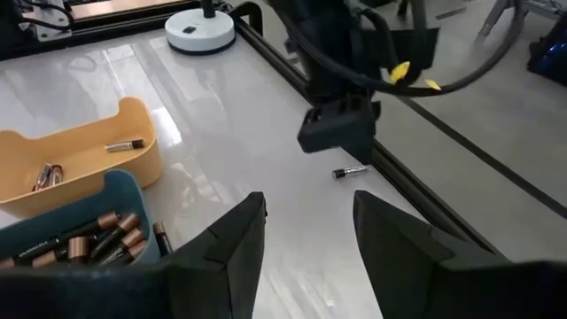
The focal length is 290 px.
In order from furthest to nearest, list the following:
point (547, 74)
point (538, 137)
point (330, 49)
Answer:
point (547, 74) > point (538, 137) > point (330, 49)

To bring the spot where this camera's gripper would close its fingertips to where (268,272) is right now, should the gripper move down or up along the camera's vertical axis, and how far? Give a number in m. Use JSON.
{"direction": "down", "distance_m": 0.089}

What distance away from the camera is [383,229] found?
8.1 centimetres

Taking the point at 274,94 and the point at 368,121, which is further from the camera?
the point at 274,94

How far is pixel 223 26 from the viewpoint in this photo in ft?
1.74

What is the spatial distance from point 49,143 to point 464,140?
1835 millimetres

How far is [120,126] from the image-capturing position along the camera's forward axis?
0.35 meters

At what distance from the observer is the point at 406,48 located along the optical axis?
0.772 ft

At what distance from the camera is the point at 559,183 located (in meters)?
1.44

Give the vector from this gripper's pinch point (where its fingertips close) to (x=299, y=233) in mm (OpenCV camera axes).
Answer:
(8, 59, 187)

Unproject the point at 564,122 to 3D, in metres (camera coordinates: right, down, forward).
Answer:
(1.763, -0.223, 1.776)

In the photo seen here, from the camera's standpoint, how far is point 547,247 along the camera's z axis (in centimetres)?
120.7

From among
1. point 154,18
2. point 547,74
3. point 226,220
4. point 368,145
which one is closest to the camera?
point 226,220

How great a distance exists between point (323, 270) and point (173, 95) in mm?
335

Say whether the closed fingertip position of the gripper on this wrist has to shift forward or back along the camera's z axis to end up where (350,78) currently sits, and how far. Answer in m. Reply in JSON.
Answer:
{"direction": "forward", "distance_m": 0.120}

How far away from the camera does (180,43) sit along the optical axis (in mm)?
508

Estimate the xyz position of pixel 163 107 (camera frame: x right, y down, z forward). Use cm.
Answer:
(-17.4, -7.4, 41.8)

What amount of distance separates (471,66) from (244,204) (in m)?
2.63

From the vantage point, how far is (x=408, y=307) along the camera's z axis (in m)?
0.07

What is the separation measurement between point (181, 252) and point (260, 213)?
2.9 centimetres

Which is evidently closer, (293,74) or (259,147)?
(259,147)

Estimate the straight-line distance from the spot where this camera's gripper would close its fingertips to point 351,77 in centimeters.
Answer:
15.1

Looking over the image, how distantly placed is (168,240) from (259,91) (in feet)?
0.86

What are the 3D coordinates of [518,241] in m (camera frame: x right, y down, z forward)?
(1.015, 0.356, 1.219)

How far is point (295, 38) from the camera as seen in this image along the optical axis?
0.24 metres

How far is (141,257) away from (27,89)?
394 millimetres

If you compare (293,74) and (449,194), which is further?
(449,194)
